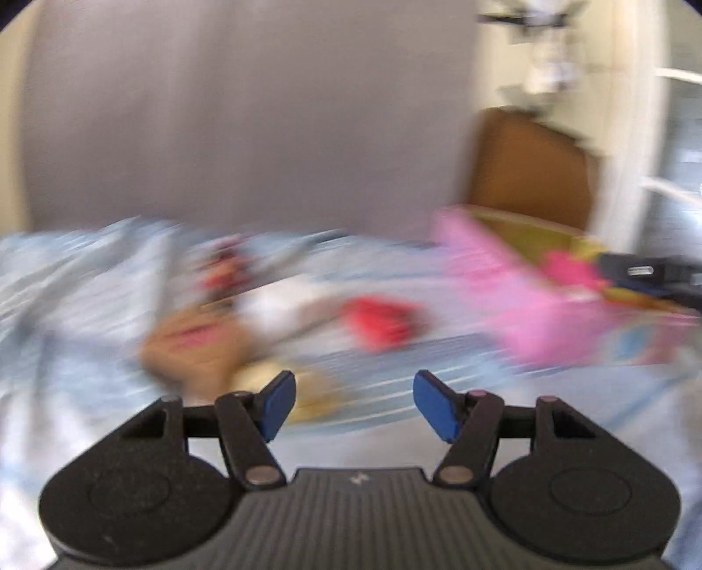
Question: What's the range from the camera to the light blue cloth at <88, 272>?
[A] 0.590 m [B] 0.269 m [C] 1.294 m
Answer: B

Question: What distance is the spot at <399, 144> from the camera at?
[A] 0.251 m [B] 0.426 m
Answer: B

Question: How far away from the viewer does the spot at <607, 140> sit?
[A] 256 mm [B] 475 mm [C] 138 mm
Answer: B

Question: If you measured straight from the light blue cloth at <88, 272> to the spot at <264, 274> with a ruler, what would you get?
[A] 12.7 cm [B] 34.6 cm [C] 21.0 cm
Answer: C

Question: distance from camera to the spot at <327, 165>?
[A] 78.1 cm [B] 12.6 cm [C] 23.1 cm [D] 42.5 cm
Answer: D

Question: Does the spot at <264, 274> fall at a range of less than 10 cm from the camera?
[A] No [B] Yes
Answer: A

